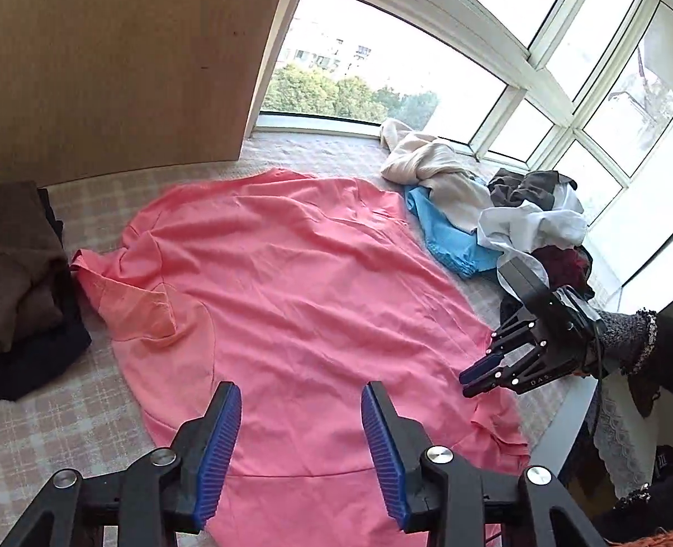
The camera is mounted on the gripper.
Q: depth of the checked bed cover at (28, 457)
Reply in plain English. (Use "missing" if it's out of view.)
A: About 6.0 inches from the camera.
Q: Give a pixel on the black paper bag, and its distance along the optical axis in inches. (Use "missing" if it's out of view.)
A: missing
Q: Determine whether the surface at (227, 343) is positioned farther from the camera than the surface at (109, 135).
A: no
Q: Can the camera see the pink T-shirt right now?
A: yes
